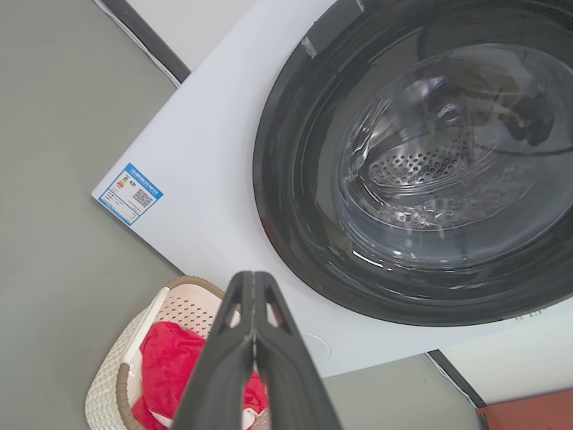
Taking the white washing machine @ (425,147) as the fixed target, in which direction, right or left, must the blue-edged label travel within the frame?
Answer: right
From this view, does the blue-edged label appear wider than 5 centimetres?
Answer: Yep.
